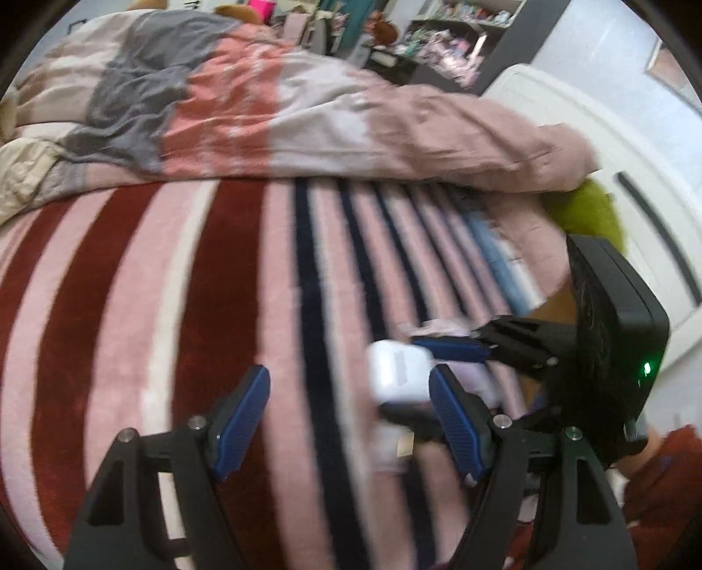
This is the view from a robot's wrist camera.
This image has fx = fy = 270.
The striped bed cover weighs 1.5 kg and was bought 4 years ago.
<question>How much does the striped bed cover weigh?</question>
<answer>The striped bed cover weighs 1.5 kg.</answer>
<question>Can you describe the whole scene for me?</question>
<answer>A bed with a striped cover fills most of the view, with a bunched-up patchwork-style blanket across its far side and a cluttered shelf area behind it. Two dark jaws with blue pads reach in from the bottom edge, and a second black device with a green light comes in from the right. A blurry white object is near the middle of the bed, close to that second device.</answer>
<question>Which of these two is further from the camera: the spot at pixel (332, 501), the spot at pixel (316, 235)?</question>
<answer>spot at pixel (316, 235)</answer>
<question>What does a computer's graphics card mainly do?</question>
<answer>It mainly produces the images that are shown on the screen.</answer>
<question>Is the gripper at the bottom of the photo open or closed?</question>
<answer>It is open, with a wide gap between its two jaws.</answer>
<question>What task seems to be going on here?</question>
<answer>It looks like a small white object is being handled above the bed with two grippers, though the exact goal isn't clear.</answer>
